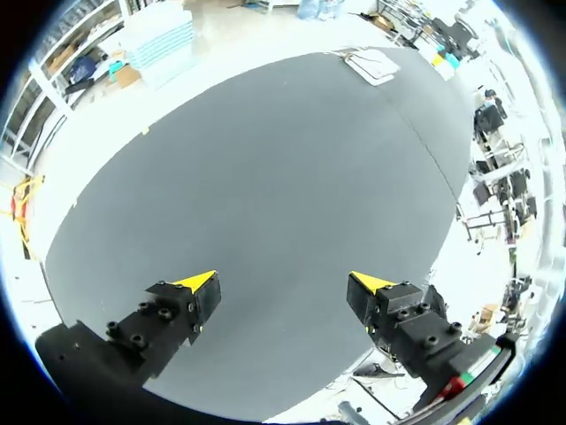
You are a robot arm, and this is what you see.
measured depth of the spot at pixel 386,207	362 millimetres
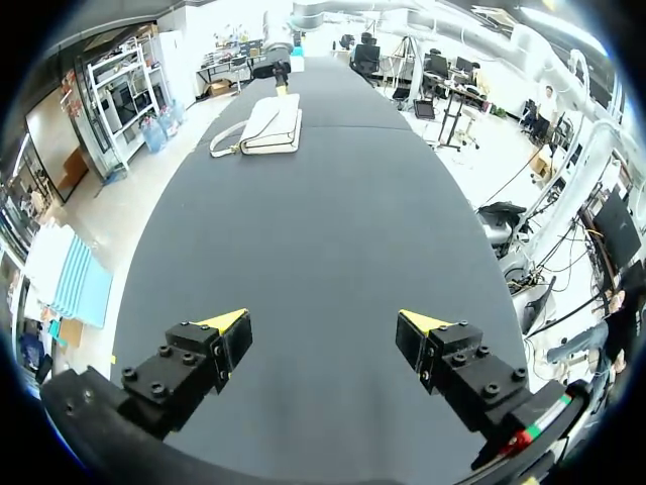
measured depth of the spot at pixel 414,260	300 millimetres
